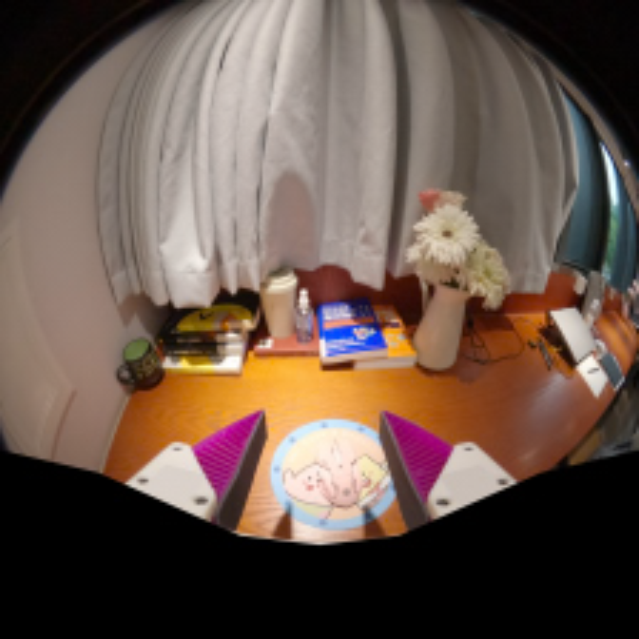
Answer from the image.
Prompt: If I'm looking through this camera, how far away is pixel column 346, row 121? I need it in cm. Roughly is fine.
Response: 41

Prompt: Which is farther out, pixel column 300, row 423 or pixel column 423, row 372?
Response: pixel column 423, row 372

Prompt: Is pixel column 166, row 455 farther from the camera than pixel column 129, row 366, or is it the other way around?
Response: pixel column 129, row 366

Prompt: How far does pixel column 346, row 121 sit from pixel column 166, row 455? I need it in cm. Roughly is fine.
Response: 60

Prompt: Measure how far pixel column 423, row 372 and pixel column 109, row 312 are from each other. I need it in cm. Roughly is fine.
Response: 75

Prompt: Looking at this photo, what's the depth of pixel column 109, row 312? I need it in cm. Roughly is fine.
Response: 41

